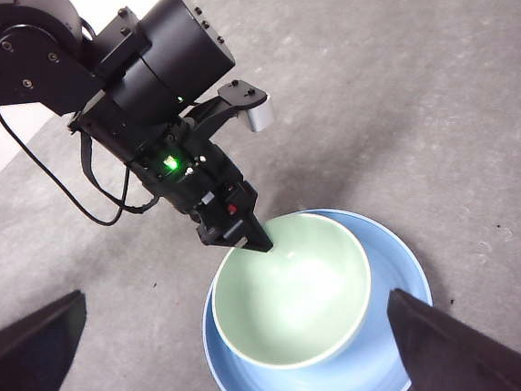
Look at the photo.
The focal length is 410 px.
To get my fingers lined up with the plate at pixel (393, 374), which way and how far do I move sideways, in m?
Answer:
0.119m to the right
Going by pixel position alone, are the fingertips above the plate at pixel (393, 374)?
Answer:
yes
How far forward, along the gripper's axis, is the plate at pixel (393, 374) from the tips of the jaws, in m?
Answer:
0.142m
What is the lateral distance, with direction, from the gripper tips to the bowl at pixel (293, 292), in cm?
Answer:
5.1cm to the right
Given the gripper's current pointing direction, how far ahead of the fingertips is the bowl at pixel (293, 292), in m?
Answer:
0.215m
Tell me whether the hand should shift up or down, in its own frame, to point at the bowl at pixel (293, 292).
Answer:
down
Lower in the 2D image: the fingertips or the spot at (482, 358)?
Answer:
the spot at (482, 358)
